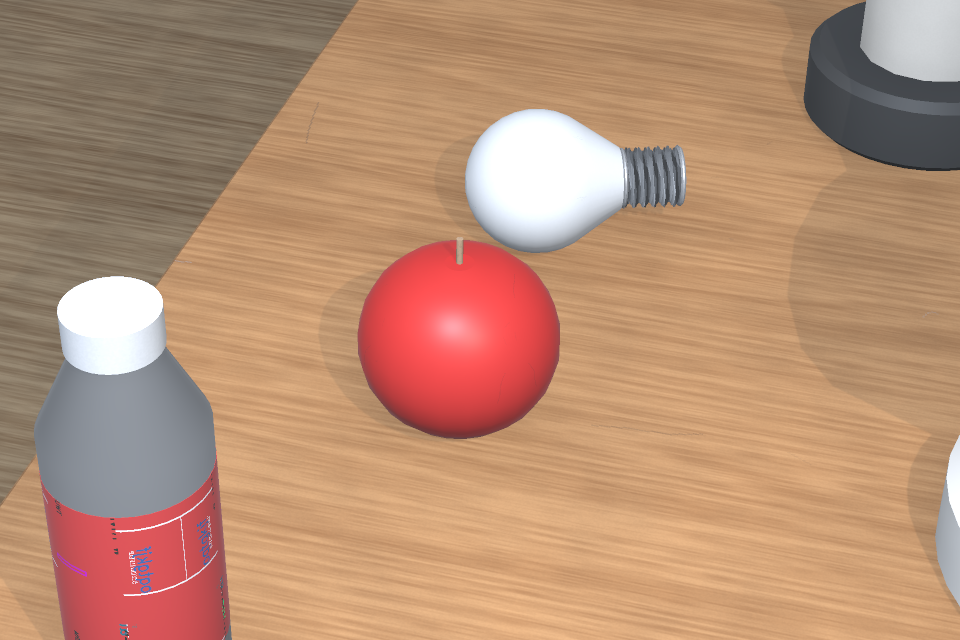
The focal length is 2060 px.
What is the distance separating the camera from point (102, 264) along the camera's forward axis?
2208 mm

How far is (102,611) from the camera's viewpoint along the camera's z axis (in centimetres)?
62.6

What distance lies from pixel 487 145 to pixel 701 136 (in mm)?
143

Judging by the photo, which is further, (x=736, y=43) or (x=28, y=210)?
(x=28, y=210)

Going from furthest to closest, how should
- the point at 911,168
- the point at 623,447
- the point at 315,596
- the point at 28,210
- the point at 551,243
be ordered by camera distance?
the point at 28,210 > the point at 911,168 > the point at 551,243 > the point at 623,447 > the point at 315,596

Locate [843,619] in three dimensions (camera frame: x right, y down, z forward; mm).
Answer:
(122, 100, 691)

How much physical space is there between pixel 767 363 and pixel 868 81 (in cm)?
17.3

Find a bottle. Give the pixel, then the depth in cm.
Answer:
[130, 476], 59.4 cm

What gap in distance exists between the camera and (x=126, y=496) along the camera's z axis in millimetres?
598

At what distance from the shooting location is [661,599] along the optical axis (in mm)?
697

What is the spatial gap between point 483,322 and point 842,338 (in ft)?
0.562

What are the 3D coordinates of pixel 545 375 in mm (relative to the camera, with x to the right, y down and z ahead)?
(24, 20, 742)

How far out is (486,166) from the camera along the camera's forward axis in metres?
0.831

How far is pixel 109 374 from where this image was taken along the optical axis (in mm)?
585

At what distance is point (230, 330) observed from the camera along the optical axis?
816mm

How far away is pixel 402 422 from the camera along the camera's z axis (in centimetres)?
75.1

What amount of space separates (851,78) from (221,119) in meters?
1.616

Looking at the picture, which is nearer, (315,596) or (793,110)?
(315,596)
